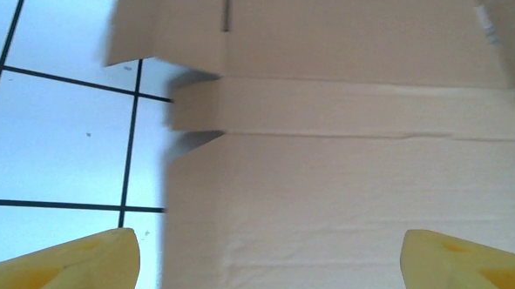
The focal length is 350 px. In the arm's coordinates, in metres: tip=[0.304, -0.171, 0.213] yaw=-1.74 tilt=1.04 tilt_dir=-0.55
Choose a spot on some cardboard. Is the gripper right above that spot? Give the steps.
Cardboard: pixel (372, 116)
Going straight down, the gripper lands at: (117, 275)
Offset right in the image ≈ 0.176 m
Offset up in the image ≈ 0.133 m
Image right, in the arm's axes = (cos(yaw), sin(yaw)) = (cos(-1.74), sin(-1.74)) = (-0.168, -0.986)
Image up, in the arm's axes = (-sin(yaw), cos(yaw)) = (0.986, -0.168)
Move = offset right · image right + offset up · image up = 0.176 · (-0.168, -0.986) + 0.133 · (0.986, -0.168) = (0.102, -0.196) m
Goal = tip + move = (0.304, -0.171) + (0.102, -0.196) = (0.406, -0.367) m
Length of the move = √(0.102² + (-0.196)²) = 0.221 m
Lined up (within 0.02 m)? 0.221 ≥ 0.02, so no
